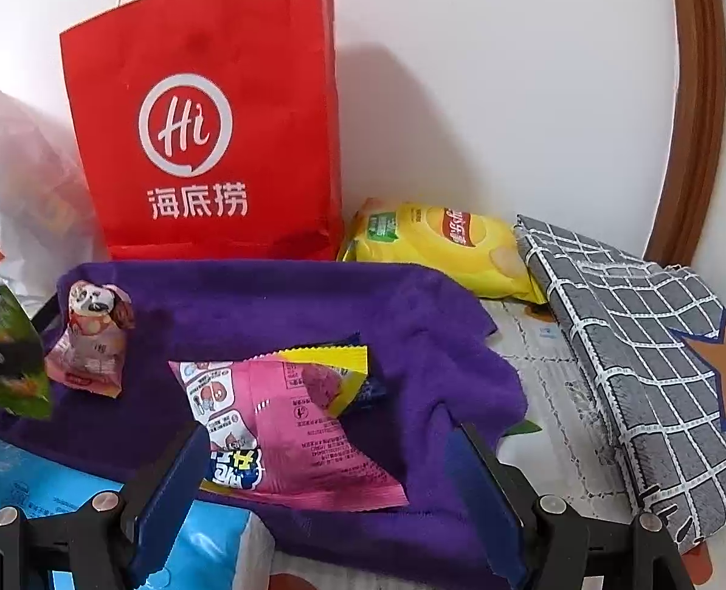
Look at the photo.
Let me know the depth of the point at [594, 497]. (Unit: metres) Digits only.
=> 0.163
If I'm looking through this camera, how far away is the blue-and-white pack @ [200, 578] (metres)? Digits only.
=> 0.087
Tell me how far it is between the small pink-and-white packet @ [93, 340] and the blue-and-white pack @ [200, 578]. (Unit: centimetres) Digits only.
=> 18.7
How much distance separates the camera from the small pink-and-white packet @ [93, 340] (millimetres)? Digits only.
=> 205
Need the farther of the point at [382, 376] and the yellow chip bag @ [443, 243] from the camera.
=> yellow chip bag @ [443, 243]
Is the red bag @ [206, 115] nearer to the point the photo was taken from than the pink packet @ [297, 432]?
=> Nope.
